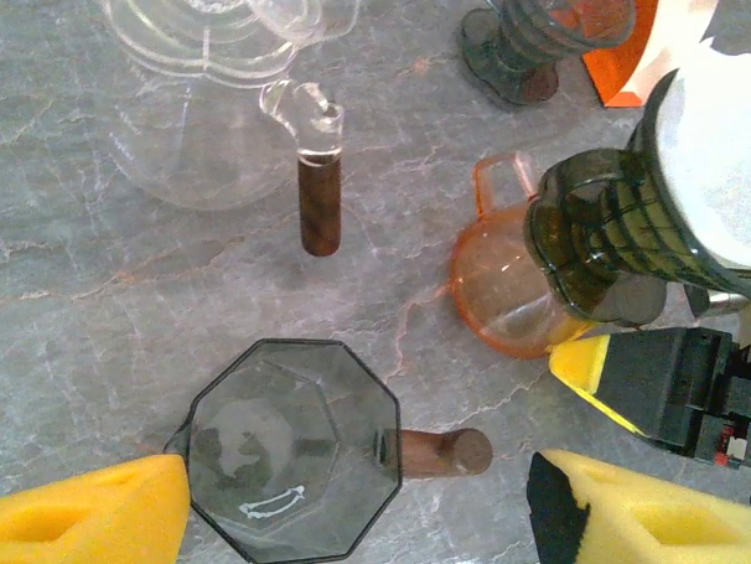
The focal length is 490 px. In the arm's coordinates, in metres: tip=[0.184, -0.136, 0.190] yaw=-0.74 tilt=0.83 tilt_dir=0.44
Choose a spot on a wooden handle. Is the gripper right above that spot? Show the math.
Wooden handle: pixel (320, 171)
Spot straight below the gripper: (267, 465)
Error right in the picture ≈ 0.021 m
Error up in the picture ≈ 0.128 m
Picture right, in the arm's axes = (cos(yaw), sin(yaw)) = (cos(-0.74), sin(-0.74)) = (0.738, -0.674)
Picture up, in the arm's axes = (-sin(yaw), cos(yaw)) = (0.674, 0.738)
Move = error right · picture right + error up · picture up = 0.021 · (0.738, -0.674) + 0.128 · (0.674, 0.738) = (0.102, 0.080) m
New position = tip + move = (0.184, -0.136) + (0.102, 0.080) = (0.286, -0.056) m
Distance to move = √(0.102² + 0.080²) = 0.130 m
Lined up (within 0.02 m)? 0.130 ≥ 0.02, so no
